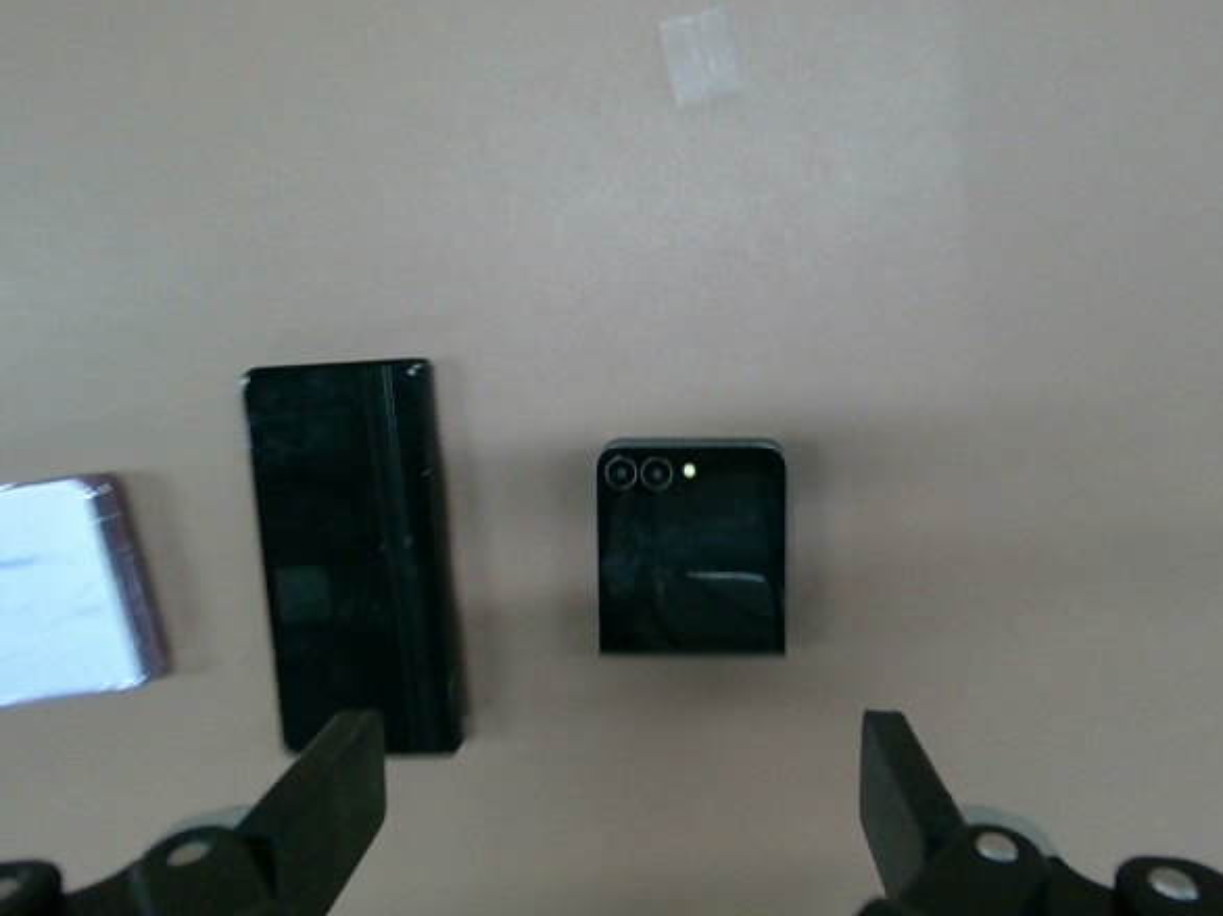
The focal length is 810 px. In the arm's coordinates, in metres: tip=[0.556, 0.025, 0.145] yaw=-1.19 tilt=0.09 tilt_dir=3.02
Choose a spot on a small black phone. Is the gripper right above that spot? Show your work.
Small black phone: at (691, 553)
Going straight down, the gripper lands at: (662, 531)
Gap right in the picture ≈ 0.012 m
Gap up in the picture ≈ -0.009 m
Picture right, in the arm's axes = (cos(yaw), sin(yaw)) = (cos(-1.19), sin(-1.19)) = (0.372, -0.928)
Picture up, in the arm's axes = (-sin(yaw), cos(yaw)) = (0.928, 0.372)
Move = gap right · picture right + gap up · picture up = 0.012 · (0.372, -0.928) + (-0.009) · (0.928, 0.372) = (-0.004, -0.014) m
Goal = tip + move = (0.556, 0.025) + (-0.004, -0.014) = (0.552, 0.011) m
Distance to move = √((-0.004)² + (-0.014)²) = 0.015 m
Lined up (within 0.02 m)? 0.015 < 0.02, so yes
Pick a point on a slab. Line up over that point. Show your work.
Slab: at (353, 553)
Going straight down, the gripper lands at: (662, 531)
Gap right in the picture ≈ -0.119 m
Gap up in the picture ≈ -0.009 m
Picture right, in the arm's axes = (cos(yaw), sin(yaw)) = (cos(-1.19), sin(-1.19)) = (0.372, -0.928)
Picture up, in the arm's axes = (-sin(yaw), cos(yaw)) = (0.928, 0.372)
Move = gap right · picture right + gap up · picture up = -0.119 · (0.372, -0.928) + (-0.009) · (0.928, 0.372) = (-0.053, 0.107) m
Goal = tip + move = (0.556, 0.025) + (-0.053, 0.107) = (0.503, 0.132) m
Distance to move = √((-0.053)² + 0.107²) = 0.119 m
Lined up to begin with (within 0.02 m)? 0.119 ≥ 0.02, so no
